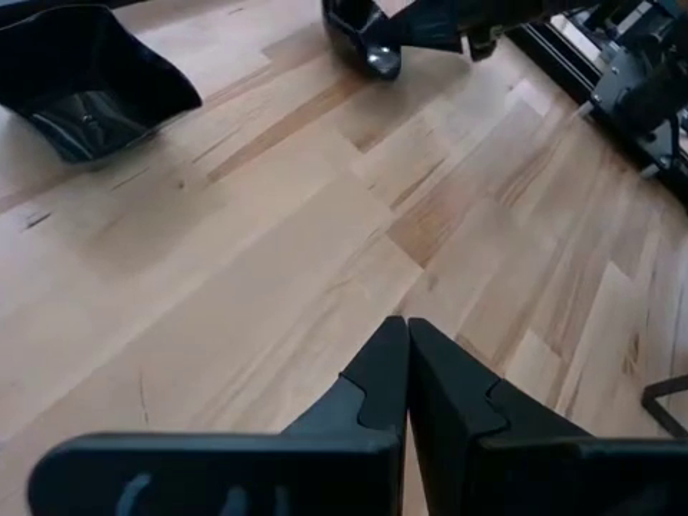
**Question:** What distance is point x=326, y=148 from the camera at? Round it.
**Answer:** 13 inches

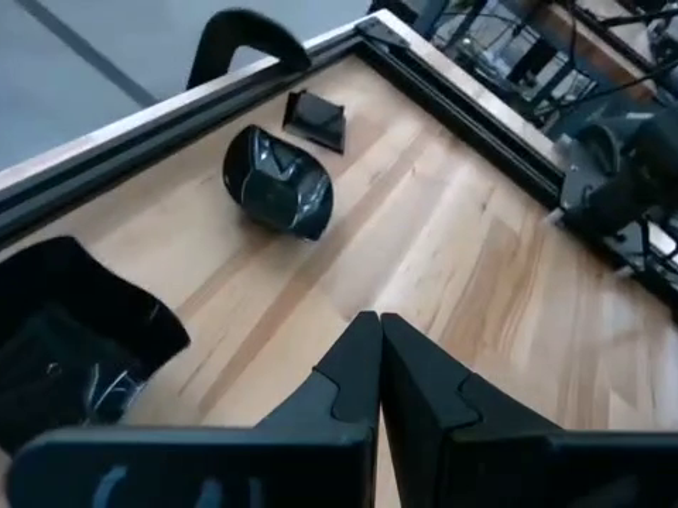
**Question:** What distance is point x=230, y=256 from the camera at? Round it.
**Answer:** 12 inches

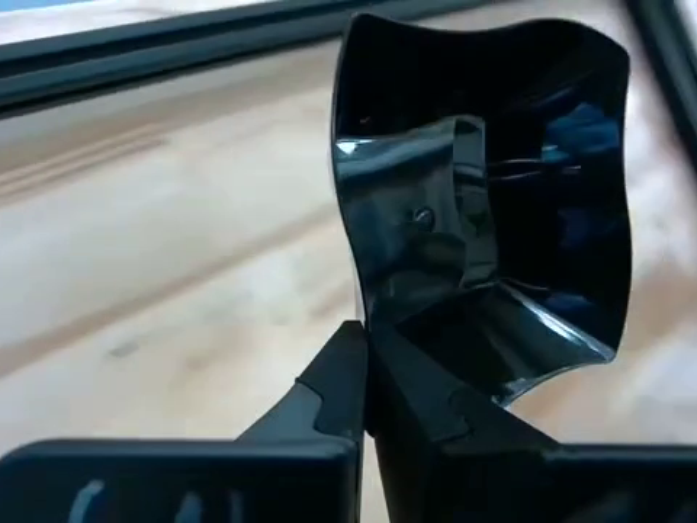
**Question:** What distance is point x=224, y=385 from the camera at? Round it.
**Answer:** 8 inches

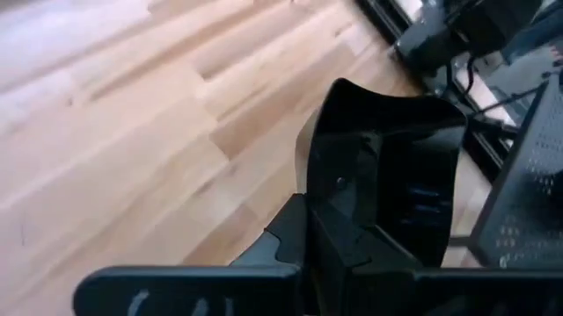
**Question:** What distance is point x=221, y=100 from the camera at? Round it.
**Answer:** 14 inches

